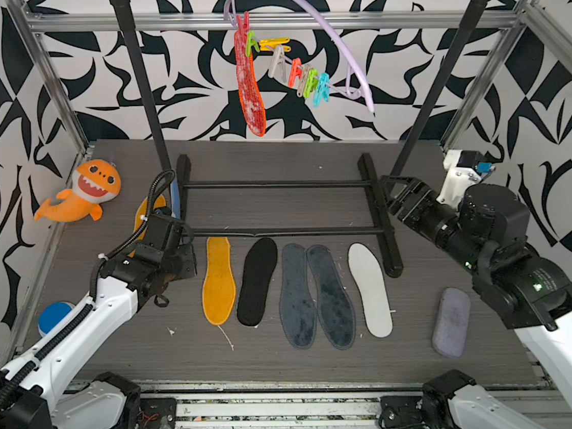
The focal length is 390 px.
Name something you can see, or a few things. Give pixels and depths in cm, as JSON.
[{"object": "black foam insole", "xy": [261, 260], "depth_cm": 97.9}, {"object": "grey fabric case", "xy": [449, 330], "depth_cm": 83.5}, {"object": "orange shark plush toy", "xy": [97, 182], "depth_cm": 102.5}]
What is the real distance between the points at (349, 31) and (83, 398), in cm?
96.0
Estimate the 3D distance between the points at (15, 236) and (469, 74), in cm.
127.8
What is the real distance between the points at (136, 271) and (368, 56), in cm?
83.4
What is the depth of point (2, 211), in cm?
88.9
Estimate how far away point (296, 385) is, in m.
0.81
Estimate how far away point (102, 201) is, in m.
1.05
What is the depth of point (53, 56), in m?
1.03
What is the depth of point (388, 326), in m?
0.87
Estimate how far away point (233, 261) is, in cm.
97.9
